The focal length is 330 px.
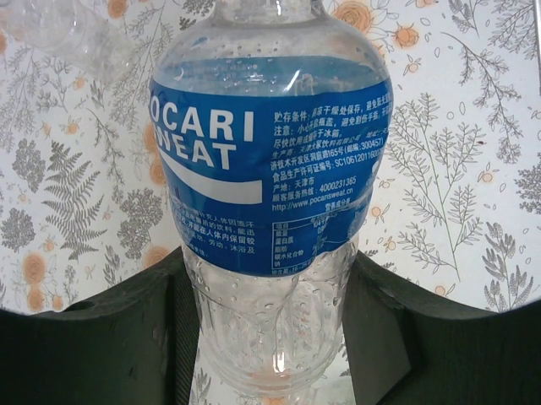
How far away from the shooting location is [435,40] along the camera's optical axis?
0.297m

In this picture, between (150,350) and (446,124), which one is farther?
(446,124)

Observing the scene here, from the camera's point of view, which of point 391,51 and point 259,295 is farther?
point 391,51

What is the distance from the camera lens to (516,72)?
0.912 feet

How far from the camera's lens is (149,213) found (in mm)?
383

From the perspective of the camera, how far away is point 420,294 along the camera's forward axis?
0.085 m

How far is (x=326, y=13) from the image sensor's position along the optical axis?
31.9 cm

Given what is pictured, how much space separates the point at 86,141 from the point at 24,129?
0.109 metres

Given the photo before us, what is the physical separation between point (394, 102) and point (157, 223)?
28.0 centimetres

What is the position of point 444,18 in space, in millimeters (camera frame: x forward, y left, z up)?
(295, -159, 167)

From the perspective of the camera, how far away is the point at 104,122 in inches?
15.93

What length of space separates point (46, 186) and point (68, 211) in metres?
0.051

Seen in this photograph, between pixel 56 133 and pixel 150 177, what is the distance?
15.9cm

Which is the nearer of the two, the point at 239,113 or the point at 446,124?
the point at 239,113

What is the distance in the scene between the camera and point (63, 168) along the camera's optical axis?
0.423m

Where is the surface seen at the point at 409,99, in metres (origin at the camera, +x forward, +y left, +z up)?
(0.303, -0.131, 0.095)

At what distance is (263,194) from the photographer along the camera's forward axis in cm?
7.1

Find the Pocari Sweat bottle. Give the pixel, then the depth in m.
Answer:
[270, 170], 0.068 m
